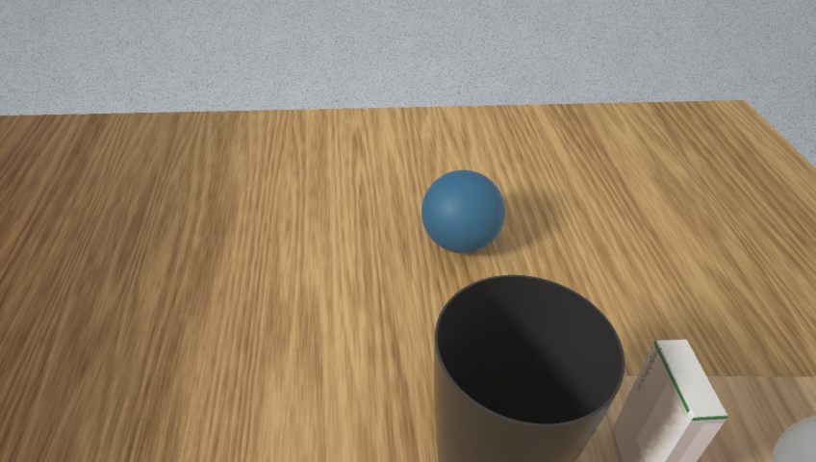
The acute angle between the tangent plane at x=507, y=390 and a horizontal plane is 84 degrees.
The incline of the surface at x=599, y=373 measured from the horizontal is 86 degrees.
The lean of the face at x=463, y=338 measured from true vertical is 4 degrees.
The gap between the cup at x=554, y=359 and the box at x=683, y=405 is 1.2 in.
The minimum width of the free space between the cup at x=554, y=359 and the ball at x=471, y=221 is 4.3 in.
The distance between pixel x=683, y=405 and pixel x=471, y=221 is 6.8 in.
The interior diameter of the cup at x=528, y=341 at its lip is 2.8 in.
